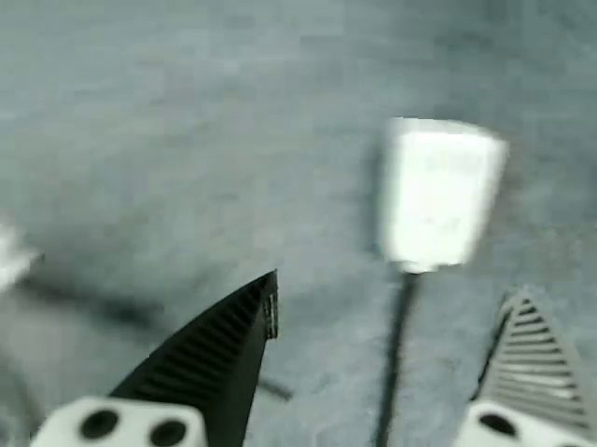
Relative to the camera, the white block located at 438,191 sits at a depth of 14.0 centimeters.
The camera sees point 148,329 at a depth of 19.1 centimeters.
Measured from the camera, point 446,225 is 14.6 centimeters away.
Of point 59,211 and point 509,101, the one nearer the lens is point 509,101.
Of point 135,192 and point 77,32, nearest the camera position is point 77,32.
The white block located at 438,191 lies at a distance from point 509,101 of about 4.0 centimeters.
The straight-line distance between point 148,329 and point 135,192 is 6.7 centimeters.
